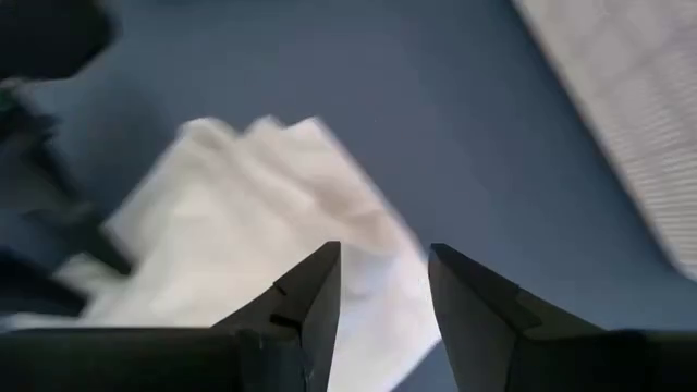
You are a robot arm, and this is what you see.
With respect to the fingers, the white cloth at pixel 243,199 is located on the left.
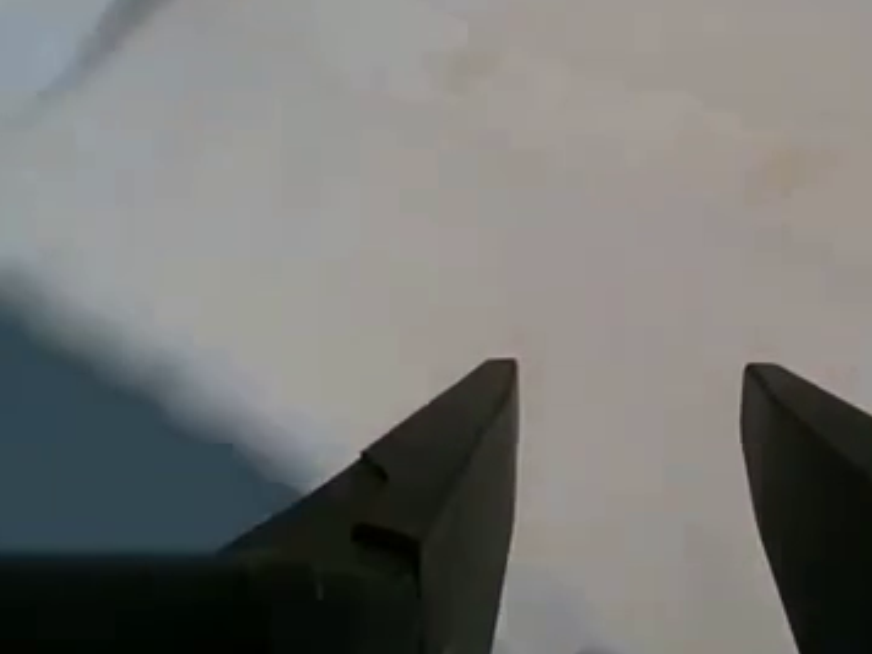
With respect to the fingers, the white cloth at pixel 630,99 is located on the right.
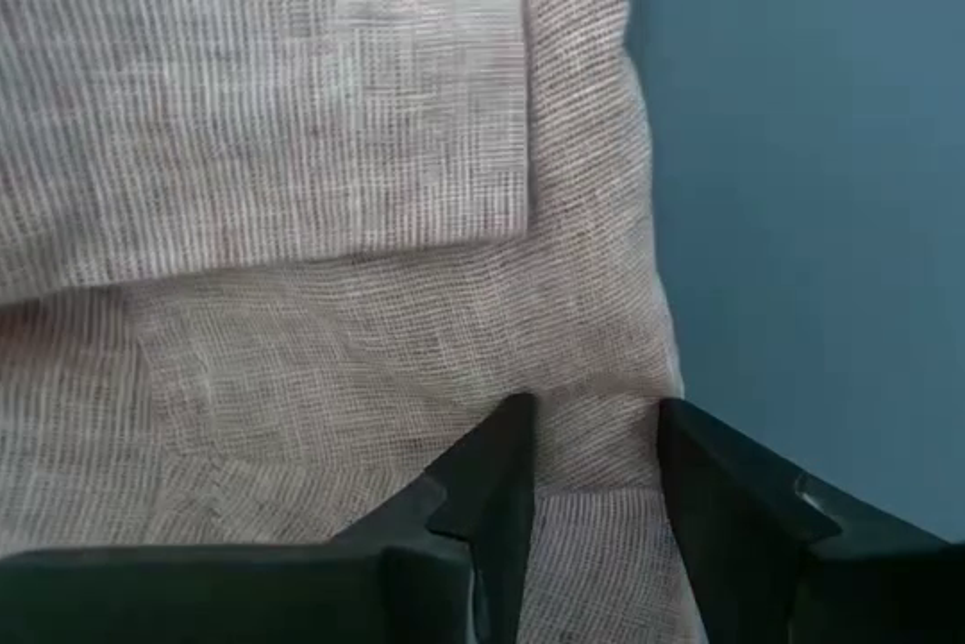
With respect to the fingers, the cloth at pixel 310,226 is located on the left.
